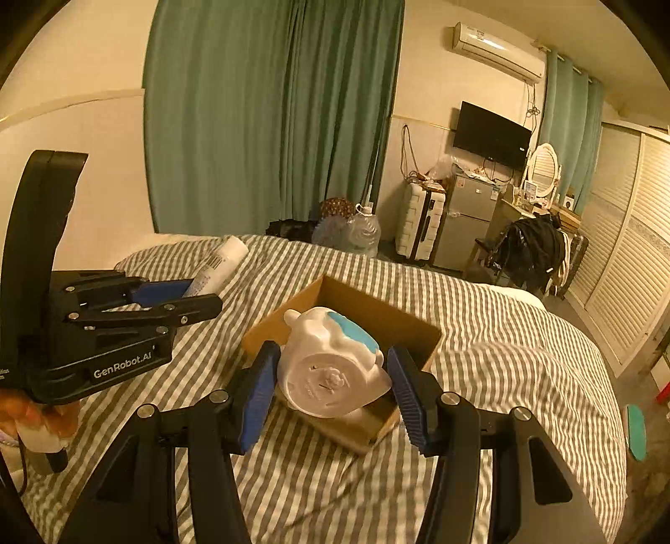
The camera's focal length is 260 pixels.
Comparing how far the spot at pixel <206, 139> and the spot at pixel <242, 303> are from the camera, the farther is the spot at pixel <206, 139>.
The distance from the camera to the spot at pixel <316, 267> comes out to 59.1 cm.
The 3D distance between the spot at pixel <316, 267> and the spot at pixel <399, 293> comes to 19.4 cm.
